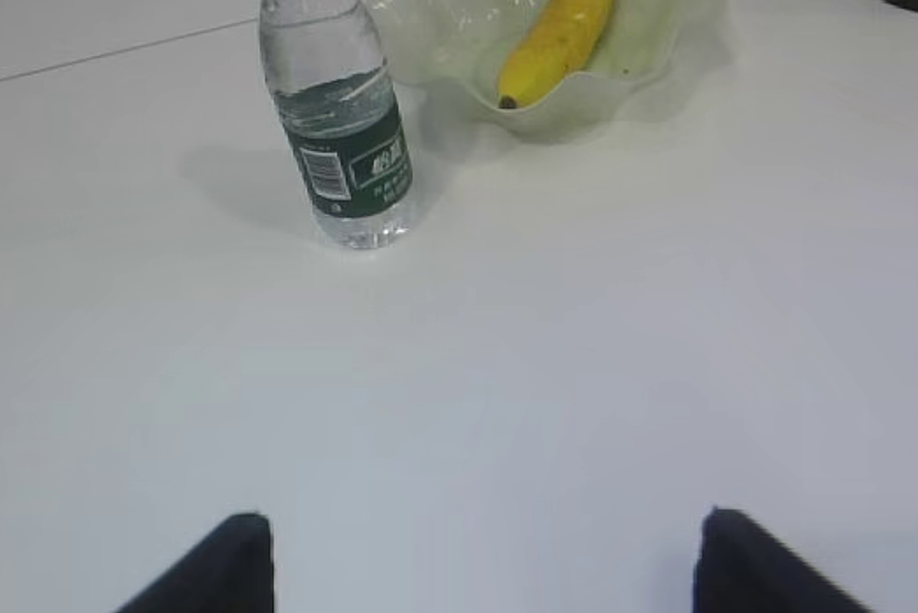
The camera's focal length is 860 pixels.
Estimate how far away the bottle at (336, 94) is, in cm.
41.2
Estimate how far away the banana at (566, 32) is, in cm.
53.6
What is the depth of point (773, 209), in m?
0.465
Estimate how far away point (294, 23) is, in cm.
38.2
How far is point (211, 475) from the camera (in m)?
0.401
